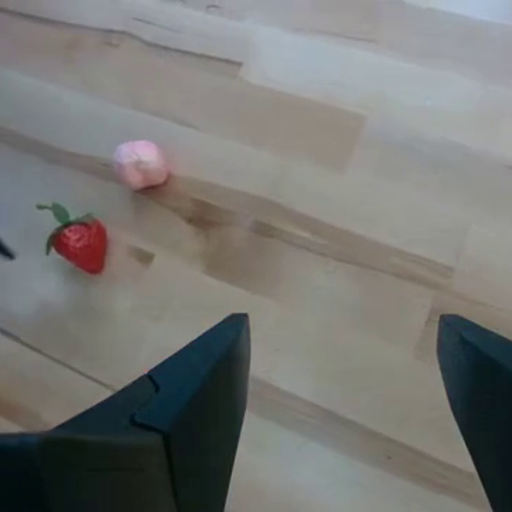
(1) If you had to point to where the strawberry at (x=78, y=239) isn't, would you point right or left of centre?
Solution: right
(2) If this picture were projected onto a screen, which side would the strawberry at (x=78, y=239) be on for the audience in front: left or right?
Solution: left
